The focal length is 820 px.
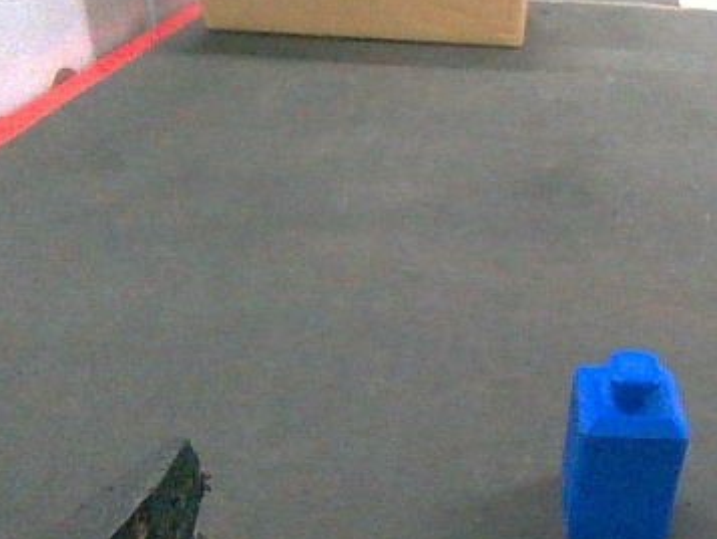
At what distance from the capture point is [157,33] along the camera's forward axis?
49.56 inches

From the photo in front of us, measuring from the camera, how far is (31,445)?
450mm

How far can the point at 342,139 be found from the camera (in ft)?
2.75

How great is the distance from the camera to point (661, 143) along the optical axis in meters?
0.82

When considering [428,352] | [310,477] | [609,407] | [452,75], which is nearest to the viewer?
[609,407]

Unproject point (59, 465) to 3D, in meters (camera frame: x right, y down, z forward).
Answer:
(-0.149, 0.100, 0.436)

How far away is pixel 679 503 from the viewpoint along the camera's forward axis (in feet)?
1.24

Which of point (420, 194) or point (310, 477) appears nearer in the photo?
point (310, 477)

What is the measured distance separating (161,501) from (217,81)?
97.4 cm

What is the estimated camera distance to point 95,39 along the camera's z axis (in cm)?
112.1

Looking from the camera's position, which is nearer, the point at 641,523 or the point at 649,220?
the point at 641,523

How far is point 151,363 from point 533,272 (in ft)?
0.87

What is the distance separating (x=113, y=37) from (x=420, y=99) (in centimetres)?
47.2

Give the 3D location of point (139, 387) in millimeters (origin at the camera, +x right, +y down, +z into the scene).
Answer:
(-123, 68, 489)

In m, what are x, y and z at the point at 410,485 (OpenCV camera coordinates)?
(0.026, 0.108, 0.403)

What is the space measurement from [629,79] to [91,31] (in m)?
0.69

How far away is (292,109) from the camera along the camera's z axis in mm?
926

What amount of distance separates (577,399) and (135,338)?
299mm

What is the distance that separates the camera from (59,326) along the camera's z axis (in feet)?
1.81

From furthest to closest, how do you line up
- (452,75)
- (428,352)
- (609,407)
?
(452,75) → (428,352) → (609,407)

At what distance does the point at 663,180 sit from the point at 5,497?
583mm

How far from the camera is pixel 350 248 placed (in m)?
0.63

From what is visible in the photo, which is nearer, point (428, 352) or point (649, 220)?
point (428, 352)
